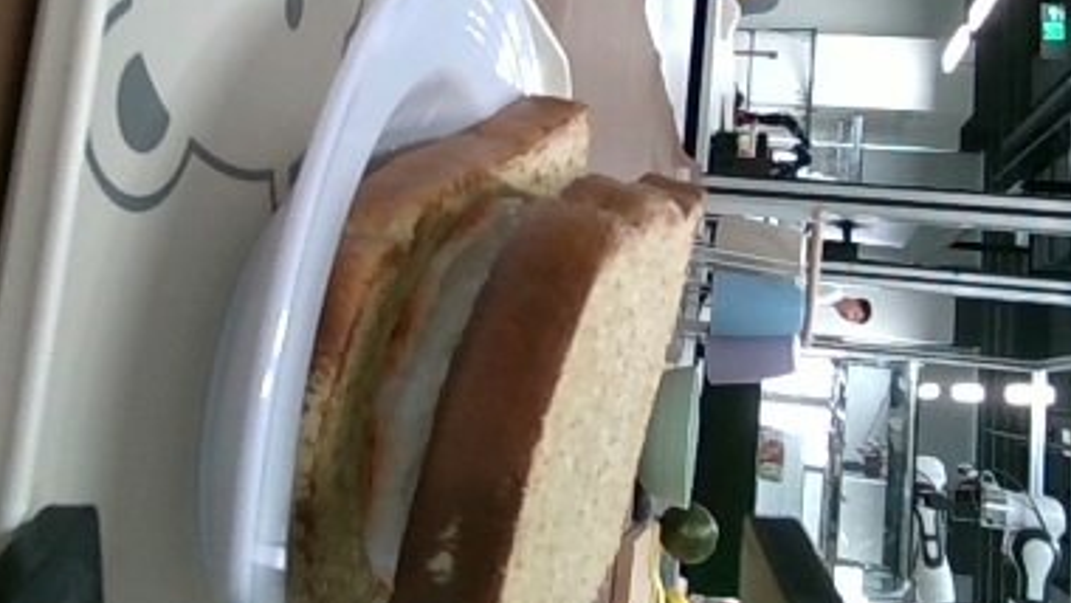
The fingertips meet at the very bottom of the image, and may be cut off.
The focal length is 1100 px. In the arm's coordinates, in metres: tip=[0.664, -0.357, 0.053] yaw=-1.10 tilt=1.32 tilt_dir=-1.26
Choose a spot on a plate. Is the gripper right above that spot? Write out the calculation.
Plate: at (291, 401)
Going straight down, the gripper lands at: (290, 555)
Gap right in the image ≈ 0.000 m
Gap up in the image ≈ 0.026 m
Image right, in the arm's axes = (cos(yaw), sin(yaw)) = (cos(-1.10), sin(-1.10)) = (0.454, -0.891)
Image up, in the arm's axes = (-sin(yaw), cos(yaw)) = (0.891, 0.454)
Move = gap right × image right + gap up × image up = 0.000 × (0.454, -0.891) + 0.026 × (0.891, 0.454) = (0.023, 0.012) m
Target = tip + move = (0.664, -0.357) + (0.023, 0.012) = (0.687, -0.345) m
Length of the move = √(0.023² + 0.012²) = 0.026 m
Lined up (within 0.02 m)? 0.026 ≥ 0.02, so no
